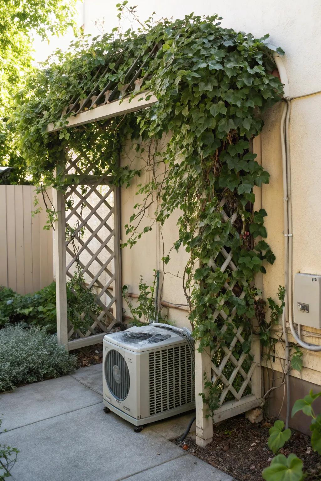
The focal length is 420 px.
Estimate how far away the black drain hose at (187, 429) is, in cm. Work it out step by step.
Opposite edges: (195, 417), (178, 441)
True span: about 20.7 cm
Span in the image = sqrt((195 - 178)^2 + (441 - 417)^2) = 29 px
Depth = focal length * true span / span in the image = 420 * 20.7 / 29 = 299.8 cm
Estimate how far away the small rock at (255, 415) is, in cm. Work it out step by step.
Opposite edges: (245, 415), (263, 415)
True span: about 13.1 cm
Span in the image = 263 - 245 = 18 px
Depth = focal length * true span / span in the image = 420 * 13.1 / 18 = 305.7 cm
